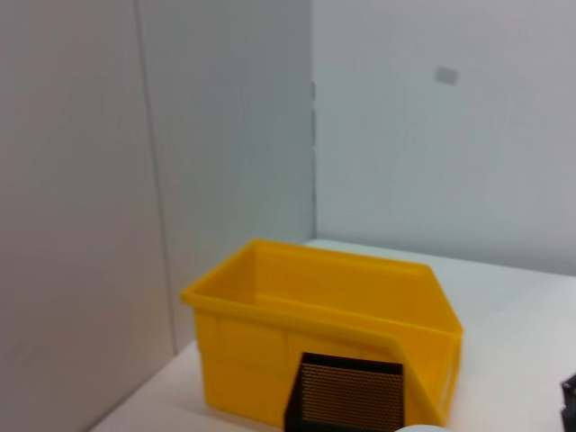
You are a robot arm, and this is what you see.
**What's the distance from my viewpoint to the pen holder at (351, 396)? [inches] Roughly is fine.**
15 in.

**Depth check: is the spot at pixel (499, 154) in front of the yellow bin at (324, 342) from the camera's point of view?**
No.

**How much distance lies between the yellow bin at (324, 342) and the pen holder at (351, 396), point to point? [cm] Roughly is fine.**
5 cm.

